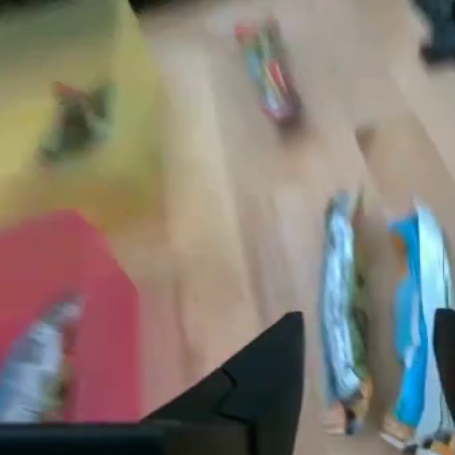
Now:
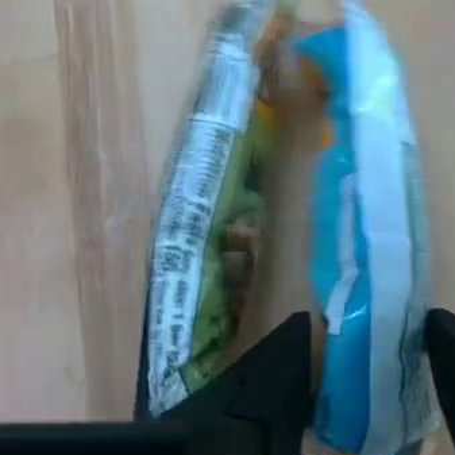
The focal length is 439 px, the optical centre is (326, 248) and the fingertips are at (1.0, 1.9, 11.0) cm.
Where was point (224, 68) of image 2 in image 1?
[336, 231]
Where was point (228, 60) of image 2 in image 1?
[337, 226]
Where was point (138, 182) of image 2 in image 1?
[290, 292]
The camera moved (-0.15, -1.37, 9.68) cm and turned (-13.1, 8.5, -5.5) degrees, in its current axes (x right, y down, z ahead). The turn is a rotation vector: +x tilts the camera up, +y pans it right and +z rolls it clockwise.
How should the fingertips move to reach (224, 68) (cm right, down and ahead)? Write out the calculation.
Match in image 1: (336, 231)
Lens distortion: small
Without the rotation = (336, 231) rotated by (13.1, -8.5, 5.5) degrees = (276, 125)
Shift in y = 125 - 68 = 57 px
Pixels from centre = 125 - 248 = -123 px
Depth = (focal length * move down - pixels from centre * move ahead) / shift = (439 * (-1.37) - (-123) * 9.68) / 57 = (-601.43 - (-1190.64)) / 57 = 589.21 / 57 = 10.3 cm
Right of the camera = (x - centre x) * depth / focal length = (224 - 326) * 10.3 / 439 = -2.4 cm
Down from the camera = (y - centre y) * depth / focal length = (68 - 248) * 10.3 / 439 = -4.2 cm
Offset = (right, down, depth) - fingertips = (-2.4, -4.2, 10.3) - (1.0, 1.9, 11.0) = (-3.4, -6.1, -0.7) cm
Between the fingers? no
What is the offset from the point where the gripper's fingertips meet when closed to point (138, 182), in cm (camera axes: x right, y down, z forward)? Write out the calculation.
Match in image 1: (290, 292)
Lens distortion: small
Without the rotation = (290, 292) rotated by (13.1, -8.5, 5.5) degrees = (223, 184)
Shift in x = 223 - 138 = 85 px
Pixels from centre = 223 - 326 = -103 px
Depth = (focal length * move right - pixels from centre * move ahead) / shift = (439 * (-0.15) - (-103) * 9.68) / 85 = (-65.85 - (-997.04)) / 85 = 931.19 / 85 = 11.0 cm
Right of the camera = (x - centre x) * depth / focal length = (138 - 326) * 11.0 / 439 = -4.7 cm
Down from the camera = (y - centre y) * depth / focal length = (182 - 248) * 11.0 / 439 = -1.7 cm
Offset = (right, down, depth) - fingertips = (-4.7, -1.7, 11.0) - (1.0, 1.9, 11.0) = (-5.7, -3.6, 0.0) cm
Between the fingers? no
